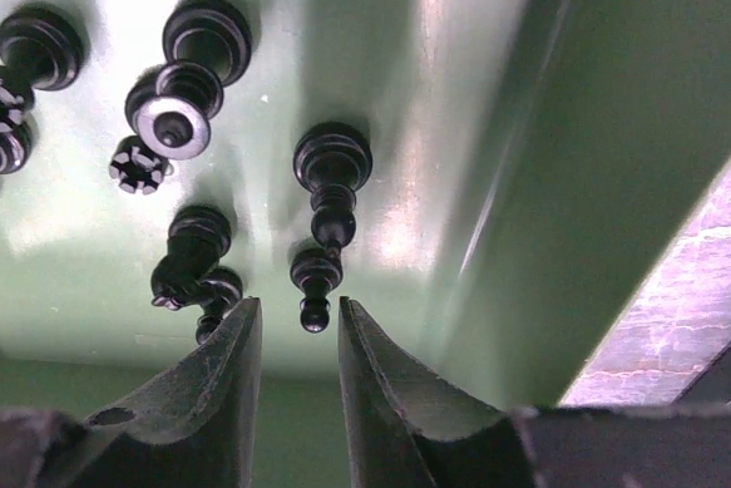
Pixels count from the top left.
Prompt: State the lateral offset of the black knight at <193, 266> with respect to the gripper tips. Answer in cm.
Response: 3 centimetres to the left, more or less.

